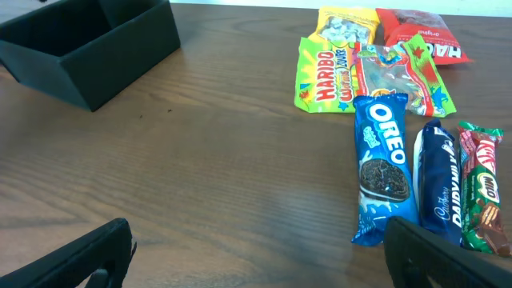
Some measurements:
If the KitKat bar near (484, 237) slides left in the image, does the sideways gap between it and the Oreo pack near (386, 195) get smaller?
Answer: Yes.
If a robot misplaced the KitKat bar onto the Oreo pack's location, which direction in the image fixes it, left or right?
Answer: Right.
